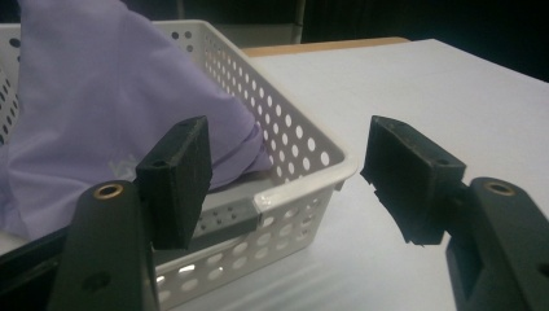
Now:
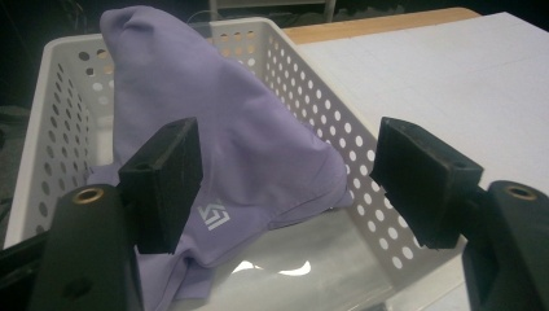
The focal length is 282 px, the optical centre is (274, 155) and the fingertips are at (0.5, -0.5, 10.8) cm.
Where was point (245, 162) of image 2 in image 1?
[153, 109]
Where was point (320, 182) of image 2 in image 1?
[229, 134]
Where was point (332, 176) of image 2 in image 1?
[240, 129]
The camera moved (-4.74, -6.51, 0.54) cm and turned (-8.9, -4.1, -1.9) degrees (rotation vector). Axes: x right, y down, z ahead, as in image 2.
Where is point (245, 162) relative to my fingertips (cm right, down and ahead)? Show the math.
In image 1: (153, 109)
Lens distortion: small
With the camera's turn undone = (153, 109) rotated by (8.9, 4.1, 1.9) degrees = (174, 61)
Disparity in y = 61 - 162 = -101 px
Pixels from centre = 61 - 155 = -94 px
Depth = (focal length · move down - pixels from centre · move ahead) / disparity = (282 · (-6.51) - (-94) · 0.54) / (-101) = (-1835.82 - (-50.76)) / (-101) = -1785.06 / (-101) = 17.7 cm
Right of the camera = (x - centre x) · depth / focal length = (245 - 274) · 17.7 / 282 = -1.8 cm
Down from the camera = (y - centre y) · depth / focal length = (162 - 155) · 17.7 / 282 = 0.4 cm
Offset = (right, down, depth) - fingertips = (-1.8, 0.4, 17.7) - (0.5, -0.5, 10.8) = (-2.3, 0.9, 6.9) cm
Between the fingers? no
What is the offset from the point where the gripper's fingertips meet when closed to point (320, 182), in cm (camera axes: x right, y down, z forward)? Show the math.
In image 1: (229, 134)
Lens distortion: small
With the camera's turn undone = (229, 134) rotated by (8.9, 4.1, 1.9) degrees = (250, 88)
Disparity in y = 88 - 182 = -94 px
Pixels from centre = 88 - 155 = -67 px
Depth = (focal length · move down - pixels from centre · move ahead) / disparity = (282 · (-6.51) - (-67) · 0.54) / (-94) = (-1835.82 - (-36.18)) / (-94) = -1799.64 / (-94) = 19.1 cm
Right of the camera = (x - centre x) · depth / focal length = (320 - 274) · 19.1 / 282 = 3.1 cm
Down from the camera = (y - centre y) · depth / focal length = (182 - 155) · 19.1 / 282 = 1.8 cm
Offset = (right, down, depth) - fingertips = (3.1, 1.8, 19.1) - (0.5, -0.5, 10.8) = (2.6, 2.3, 8.3) cm
Between the fingers? no
